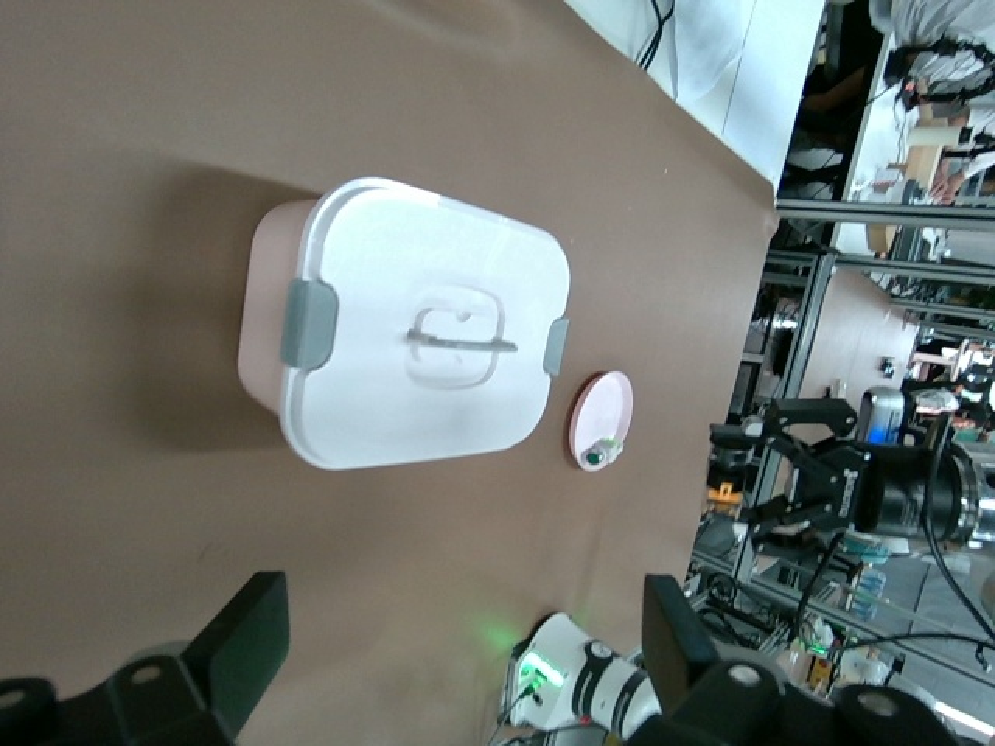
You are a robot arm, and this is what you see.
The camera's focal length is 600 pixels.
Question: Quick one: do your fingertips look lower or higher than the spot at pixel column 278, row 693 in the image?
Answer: higher

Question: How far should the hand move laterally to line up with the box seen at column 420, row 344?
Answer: 62 millimetres to the left

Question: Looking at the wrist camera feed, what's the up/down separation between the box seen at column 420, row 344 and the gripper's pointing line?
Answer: 61 millimetres up

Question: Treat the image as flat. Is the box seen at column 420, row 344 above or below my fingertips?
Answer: above

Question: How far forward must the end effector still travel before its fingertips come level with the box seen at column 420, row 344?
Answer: around 373 millimetres

